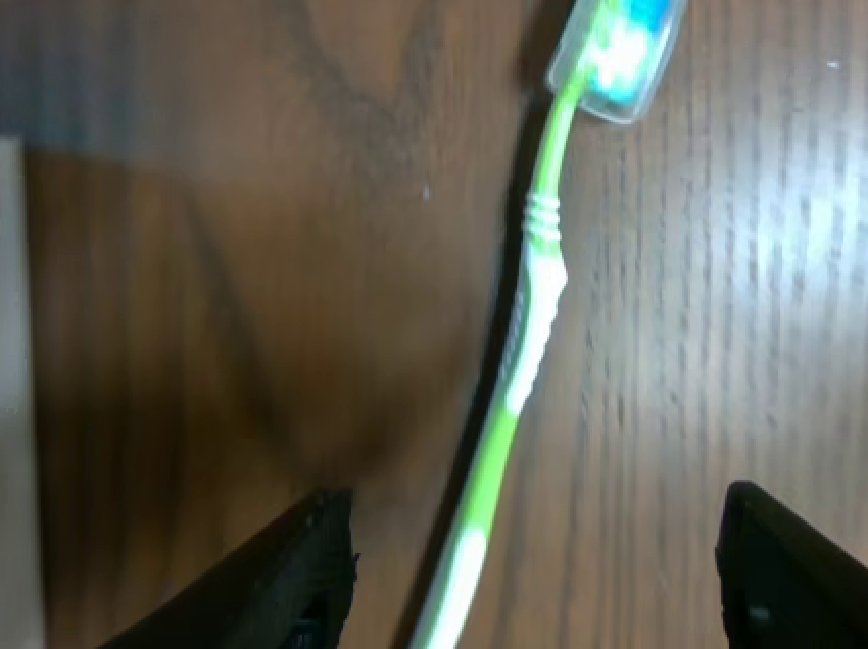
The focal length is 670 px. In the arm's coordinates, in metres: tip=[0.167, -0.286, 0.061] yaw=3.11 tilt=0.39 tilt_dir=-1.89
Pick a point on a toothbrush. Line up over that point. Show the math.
Toothbrush: at (619, 37)
Spot straight below the gripper: (485, 400)
Error right in the picture ≈ 0.029 m
Error up in the picture ≈ 0.084 m
Picture right, in the arm's axes = (cos(yaw), sin(yaw)) = (cos(3.11), sin(3.11)) = (-1.000, 0.032)
Picture up, in the arm's axes = (-sin(yaw), cos(yaw)) = (-0.032, -1.000)
Move = error right · picture right + error up · picture up = 0.029 · (-1.000, 0.032) + 0.084 · (-0.032, -1.000) = (-0.032, -0.083) m
Goal = tip + move = (0.167, -0.286) + (-0.032, -0.083) = (0.135, -0.369) m
Distance to move = √((-0.032)² + (-0.083)²) = 0.089 m
Lined up to begin with (within 0.02 m)? 0.089 ≥ 0.02, so no
